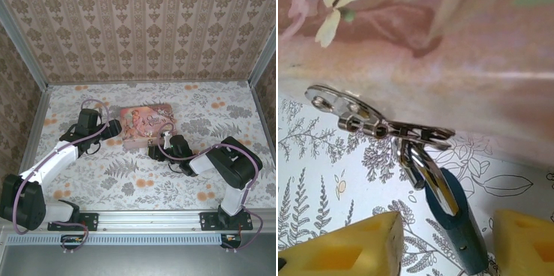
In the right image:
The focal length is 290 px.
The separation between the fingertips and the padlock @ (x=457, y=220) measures 12 mm.
